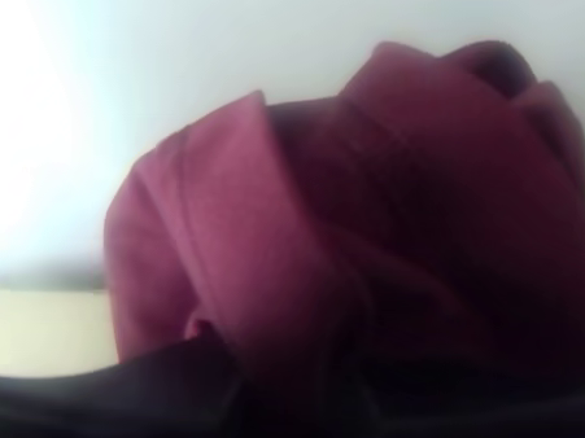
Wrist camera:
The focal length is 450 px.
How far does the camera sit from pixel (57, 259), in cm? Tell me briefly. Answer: In camera coordinates, pixel (57, 259) has a depth of 79.9 cm.
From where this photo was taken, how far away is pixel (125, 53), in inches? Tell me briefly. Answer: Pixel (125, 53) appears at a camera distance of 16.4 in.
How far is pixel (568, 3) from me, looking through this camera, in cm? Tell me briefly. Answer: The camera sees pixel (568, 3) at a depth of 28.2 cm.
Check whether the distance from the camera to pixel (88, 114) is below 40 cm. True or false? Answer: False.
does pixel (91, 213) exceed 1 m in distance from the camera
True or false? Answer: False.
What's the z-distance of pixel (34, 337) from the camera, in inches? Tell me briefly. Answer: The z-distance from the camera to pixel (34, 337) is 21.8 in.
